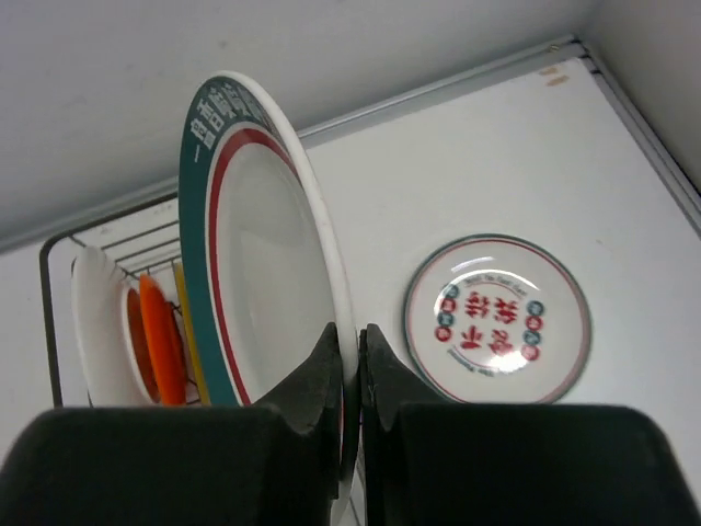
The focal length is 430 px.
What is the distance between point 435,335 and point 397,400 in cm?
39.5

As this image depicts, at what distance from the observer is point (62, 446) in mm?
32

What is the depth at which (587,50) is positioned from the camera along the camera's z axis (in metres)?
0.596

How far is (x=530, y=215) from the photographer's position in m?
0.512

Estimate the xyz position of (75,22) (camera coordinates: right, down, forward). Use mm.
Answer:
(-243, -210, 368)

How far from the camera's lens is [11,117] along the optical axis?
42.5 cm

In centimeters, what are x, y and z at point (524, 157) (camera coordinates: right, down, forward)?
(21.1, -13.6, 53.8)

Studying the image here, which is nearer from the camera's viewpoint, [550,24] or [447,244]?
[447,244]

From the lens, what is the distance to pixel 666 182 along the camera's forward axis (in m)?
0.518

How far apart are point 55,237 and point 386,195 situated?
16.75 inches

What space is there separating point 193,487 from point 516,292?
1.572 ft

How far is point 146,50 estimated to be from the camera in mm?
411

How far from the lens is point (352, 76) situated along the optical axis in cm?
53.1

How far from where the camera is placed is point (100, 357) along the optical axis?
32.3 centimetres

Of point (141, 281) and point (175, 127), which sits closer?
point (141, 281)

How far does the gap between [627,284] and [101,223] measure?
2.092ft

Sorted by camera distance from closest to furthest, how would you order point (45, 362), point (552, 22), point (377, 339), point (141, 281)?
point (377, 339) < point (141, 281) < point (45, 362) < point (552, 22)
